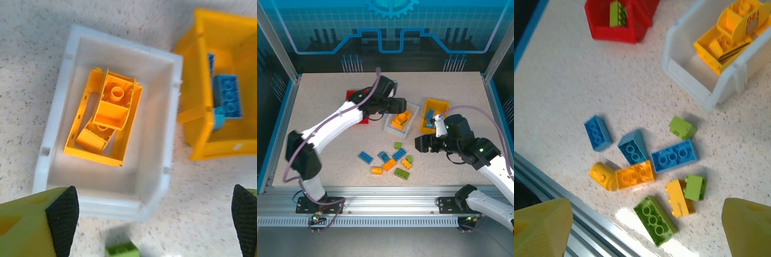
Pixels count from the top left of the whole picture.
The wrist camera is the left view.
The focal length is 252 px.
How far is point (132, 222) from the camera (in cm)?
29.8
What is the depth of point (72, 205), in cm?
8.7
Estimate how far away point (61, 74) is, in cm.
22.9
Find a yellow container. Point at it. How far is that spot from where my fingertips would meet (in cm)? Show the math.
Where the fingertips would meet: pixel (155, 201), depth ~ 9.3 cm
Yellow container: pixel (233, 141), depth ~ 31.6 cm
Ahead = object depth - fingertip depth = 31.6 - 9.3 = 22.3 cm
Right of the fingertips ~ 10.1 cm
Down from the fingertips ~ 0.7 cm
Distance = sqrt(ahead**2 + right**2 + down**2) = sqrt(22.3**2 + 10.1**2 + 0.7**2) = 24.5 cm
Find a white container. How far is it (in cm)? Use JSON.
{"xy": [155, 167], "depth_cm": 25.8}
